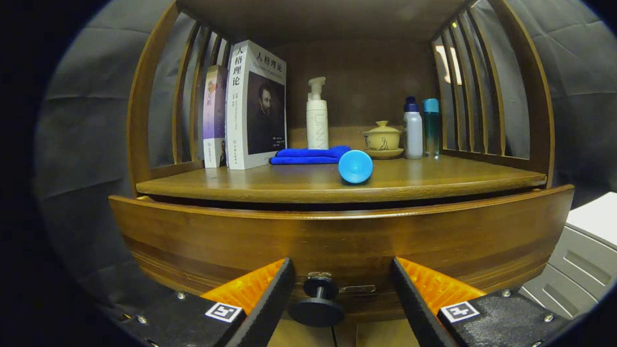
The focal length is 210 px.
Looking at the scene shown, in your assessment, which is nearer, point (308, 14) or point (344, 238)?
point (344, 238)

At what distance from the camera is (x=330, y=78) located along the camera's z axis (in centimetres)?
51.0

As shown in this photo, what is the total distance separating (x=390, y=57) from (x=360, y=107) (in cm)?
18.9

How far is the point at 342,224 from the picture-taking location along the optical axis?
14.2 cm

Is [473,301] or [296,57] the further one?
[296,57]

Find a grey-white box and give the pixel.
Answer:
[599,247]

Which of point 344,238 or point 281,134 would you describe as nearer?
point 344,238

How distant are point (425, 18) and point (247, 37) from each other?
44.9cm

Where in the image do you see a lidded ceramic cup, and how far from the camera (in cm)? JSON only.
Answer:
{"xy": [383, 139], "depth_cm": 38.5}

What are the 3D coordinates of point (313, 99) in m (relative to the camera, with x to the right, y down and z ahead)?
(0.006, -0.180, 0.430)

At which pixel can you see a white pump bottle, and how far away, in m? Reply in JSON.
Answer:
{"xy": [318, 116], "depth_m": 0.424}

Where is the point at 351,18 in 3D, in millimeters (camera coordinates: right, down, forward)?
(79, -414, 366)

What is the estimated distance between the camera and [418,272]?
0.375 ft

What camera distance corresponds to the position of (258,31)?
419mm

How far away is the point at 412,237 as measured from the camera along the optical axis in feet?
0.444

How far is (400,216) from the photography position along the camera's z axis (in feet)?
0.441

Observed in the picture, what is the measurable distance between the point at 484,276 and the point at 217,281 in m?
0.261

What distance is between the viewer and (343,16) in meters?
0.358

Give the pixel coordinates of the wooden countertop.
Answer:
[441,179]

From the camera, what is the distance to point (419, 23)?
0.334 metres

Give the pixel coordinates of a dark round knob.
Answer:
(318,303)

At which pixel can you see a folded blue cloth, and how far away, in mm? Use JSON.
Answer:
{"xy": [309, 156], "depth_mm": 395}

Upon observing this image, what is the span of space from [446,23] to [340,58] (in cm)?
30.7
